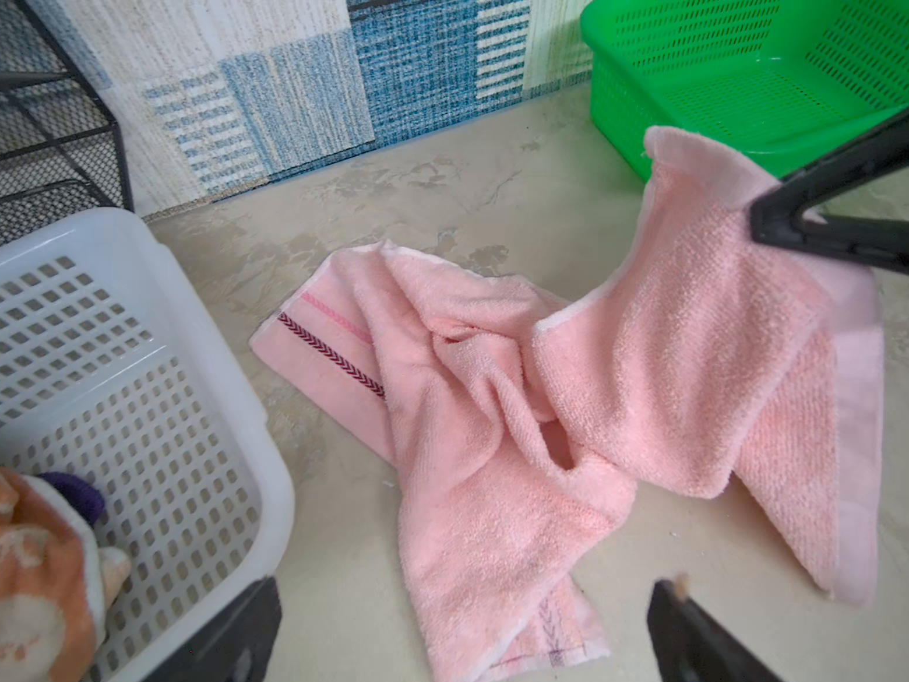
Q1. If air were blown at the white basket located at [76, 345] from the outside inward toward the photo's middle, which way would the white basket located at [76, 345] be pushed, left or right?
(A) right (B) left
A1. (A) right

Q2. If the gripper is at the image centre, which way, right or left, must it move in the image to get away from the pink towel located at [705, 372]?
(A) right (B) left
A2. (B) left

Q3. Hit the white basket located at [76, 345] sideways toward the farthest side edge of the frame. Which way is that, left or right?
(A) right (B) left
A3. (A) right

